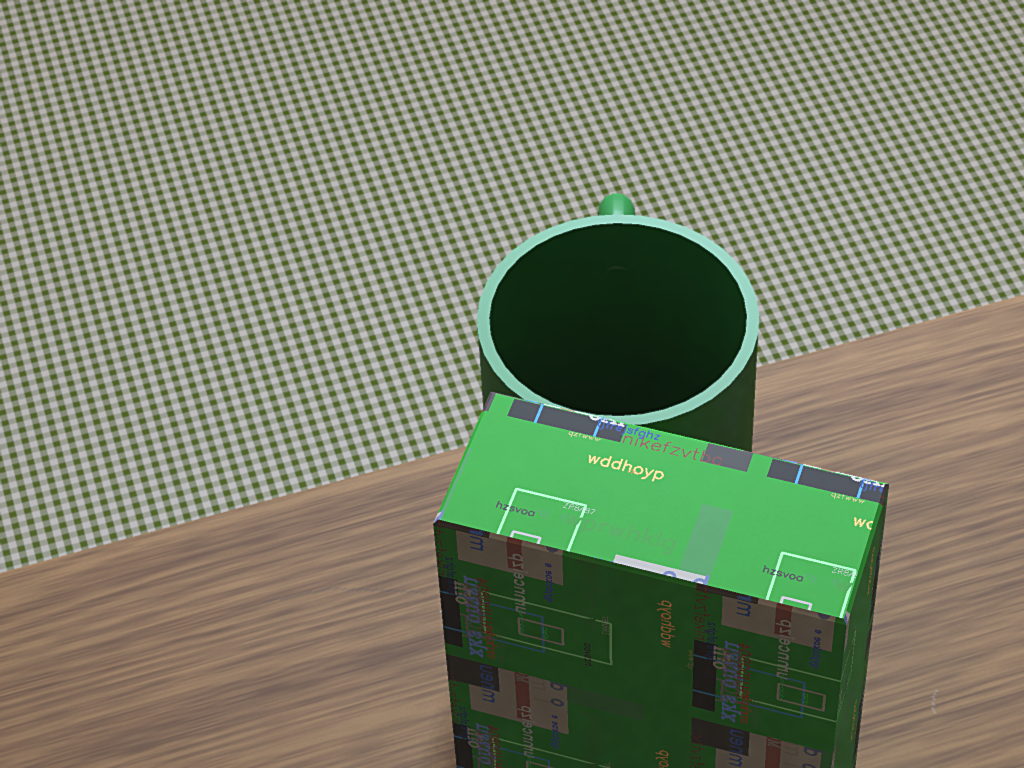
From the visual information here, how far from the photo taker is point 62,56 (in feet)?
6.126

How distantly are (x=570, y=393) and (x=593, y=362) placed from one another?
0.012m

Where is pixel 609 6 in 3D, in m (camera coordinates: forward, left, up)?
(1.881, -0.069, 0.268)

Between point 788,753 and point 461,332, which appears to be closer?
point 788,753

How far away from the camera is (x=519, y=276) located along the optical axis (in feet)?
2.195

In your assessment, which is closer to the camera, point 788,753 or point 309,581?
point 788,753

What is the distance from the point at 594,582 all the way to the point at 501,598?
0.079 ft

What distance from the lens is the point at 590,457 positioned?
0.538 meters

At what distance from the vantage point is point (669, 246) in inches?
26.48

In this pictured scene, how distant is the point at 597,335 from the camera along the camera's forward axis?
0.703 metres

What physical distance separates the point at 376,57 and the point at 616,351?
46.21 inches

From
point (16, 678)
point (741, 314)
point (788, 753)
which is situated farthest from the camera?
point (16, 678)

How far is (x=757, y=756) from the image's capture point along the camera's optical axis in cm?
55.5

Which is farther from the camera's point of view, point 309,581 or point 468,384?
point 468,384

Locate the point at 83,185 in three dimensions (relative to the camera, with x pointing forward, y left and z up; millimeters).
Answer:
(1784, 288, 134)

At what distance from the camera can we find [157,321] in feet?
5.587

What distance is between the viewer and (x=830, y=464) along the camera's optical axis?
0.751 m

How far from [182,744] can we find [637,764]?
0.558 ft

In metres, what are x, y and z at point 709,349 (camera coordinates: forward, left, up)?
(0.691, -0.051, 0.009)

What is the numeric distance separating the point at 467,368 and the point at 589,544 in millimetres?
1146

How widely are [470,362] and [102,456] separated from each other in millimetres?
236

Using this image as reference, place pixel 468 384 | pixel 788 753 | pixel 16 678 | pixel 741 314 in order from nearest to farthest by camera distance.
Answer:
pixel 788 753 < pixel 741 314 < pixel 16 678 < pixel 468 384

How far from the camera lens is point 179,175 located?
5.864 feet
